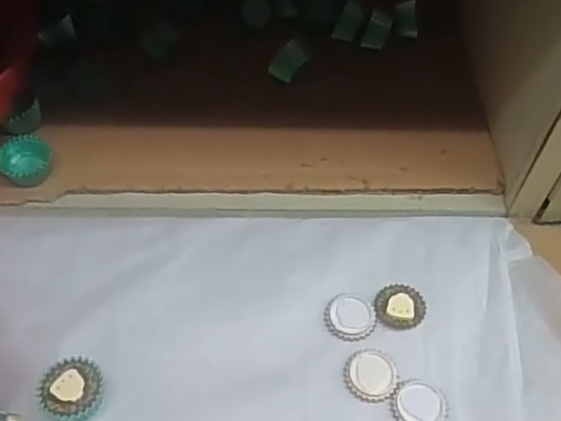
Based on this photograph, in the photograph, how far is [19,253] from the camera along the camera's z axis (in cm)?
37.8

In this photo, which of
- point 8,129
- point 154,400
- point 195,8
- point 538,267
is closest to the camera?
point 154,400

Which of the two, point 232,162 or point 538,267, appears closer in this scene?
point 538,267

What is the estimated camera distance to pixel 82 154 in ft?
1.354

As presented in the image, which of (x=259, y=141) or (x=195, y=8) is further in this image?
(x=195, y=8)

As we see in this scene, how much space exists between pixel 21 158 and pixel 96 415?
0.567 feet

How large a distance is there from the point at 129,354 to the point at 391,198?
191 millimetres

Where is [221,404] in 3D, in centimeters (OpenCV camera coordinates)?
(-3.2, 10.4, 33.0)

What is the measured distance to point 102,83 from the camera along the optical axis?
0.446 meters

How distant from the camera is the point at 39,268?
1.220ft

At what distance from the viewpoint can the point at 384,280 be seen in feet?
1.222

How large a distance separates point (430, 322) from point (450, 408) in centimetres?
5.1

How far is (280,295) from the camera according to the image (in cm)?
36.6

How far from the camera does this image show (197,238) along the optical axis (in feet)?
1.273

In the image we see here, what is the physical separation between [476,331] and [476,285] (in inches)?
1.21

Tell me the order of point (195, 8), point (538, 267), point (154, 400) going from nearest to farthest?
point (154, 400) < point (538, 267) < point (195, 8)

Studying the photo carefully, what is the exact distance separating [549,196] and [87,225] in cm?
29.2

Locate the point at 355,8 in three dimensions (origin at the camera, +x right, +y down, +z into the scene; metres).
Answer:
(0.057, -0.153, 0.479)

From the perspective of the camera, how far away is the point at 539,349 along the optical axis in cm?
34.1

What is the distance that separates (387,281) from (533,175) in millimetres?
110

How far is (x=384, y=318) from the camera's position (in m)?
0.355

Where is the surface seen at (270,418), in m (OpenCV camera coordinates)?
(-0.005, 0.109, 0.325)

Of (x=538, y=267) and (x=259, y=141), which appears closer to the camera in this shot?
(x=538, y=267)
